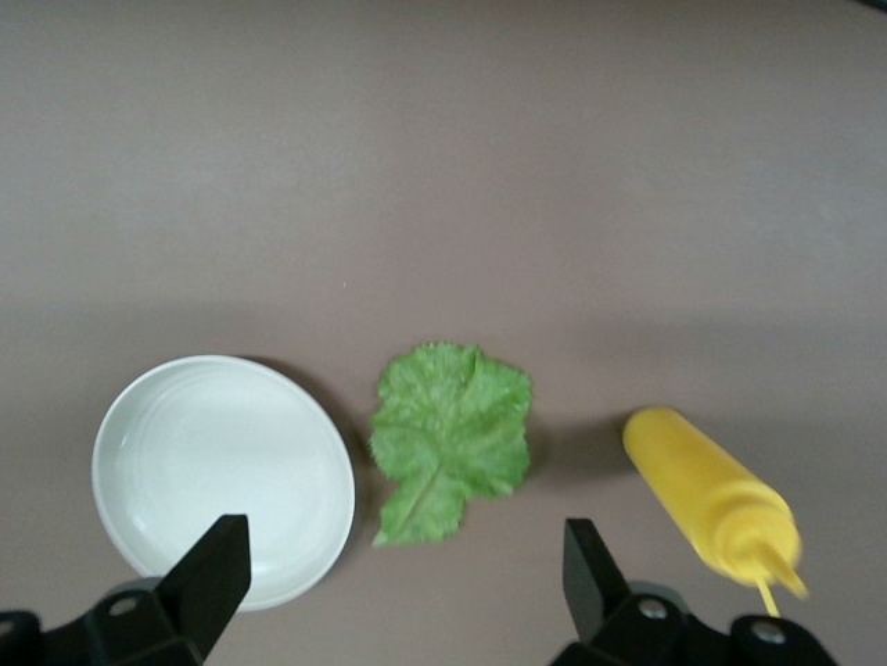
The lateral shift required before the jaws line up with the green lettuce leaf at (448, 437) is 0.5 inches to the right.
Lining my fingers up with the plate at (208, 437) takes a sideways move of 6.8 inches to the left.
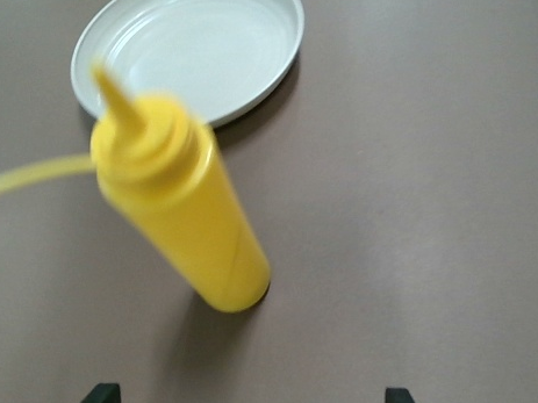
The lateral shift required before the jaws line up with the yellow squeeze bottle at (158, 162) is 1.3 inches to the left.
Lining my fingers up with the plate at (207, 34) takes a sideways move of 2.2 inches to the left.
